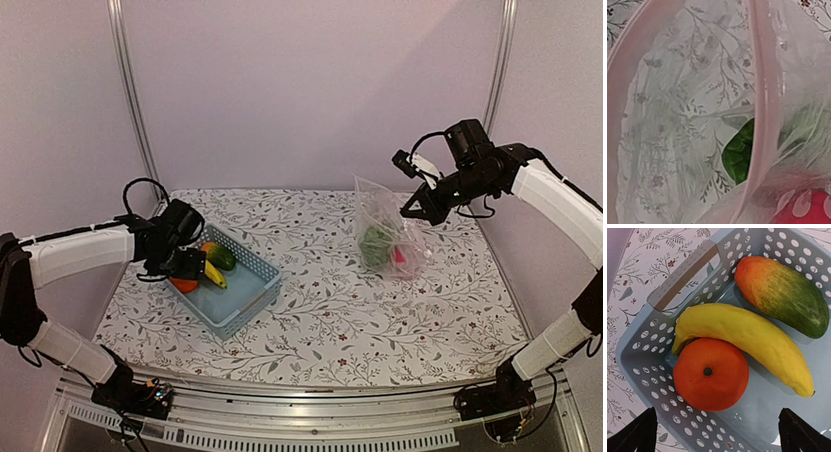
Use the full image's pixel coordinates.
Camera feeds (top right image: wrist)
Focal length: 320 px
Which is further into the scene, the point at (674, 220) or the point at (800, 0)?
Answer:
The point at (800, 0)
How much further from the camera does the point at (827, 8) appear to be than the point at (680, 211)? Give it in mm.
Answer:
76 mm
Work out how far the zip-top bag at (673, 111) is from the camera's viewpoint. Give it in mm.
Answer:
380 mm
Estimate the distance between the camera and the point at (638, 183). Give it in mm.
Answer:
355 mm
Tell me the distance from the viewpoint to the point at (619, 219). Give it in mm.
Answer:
345 mm
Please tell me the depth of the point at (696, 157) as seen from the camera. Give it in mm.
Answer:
365 mm
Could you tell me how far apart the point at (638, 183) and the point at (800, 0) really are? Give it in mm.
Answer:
332 mm
